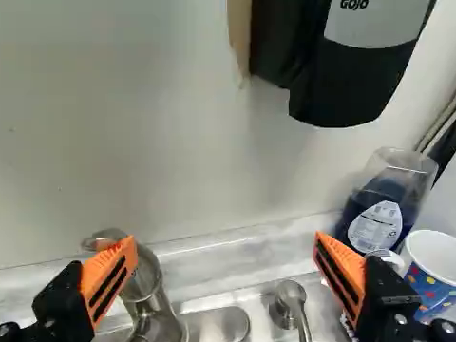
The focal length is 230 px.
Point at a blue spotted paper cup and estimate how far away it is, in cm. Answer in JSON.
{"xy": [442, 277], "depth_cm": 25.9}
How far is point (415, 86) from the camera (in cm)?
29.4
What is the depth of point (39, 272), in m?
0.33
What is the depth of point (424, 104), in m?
0.31
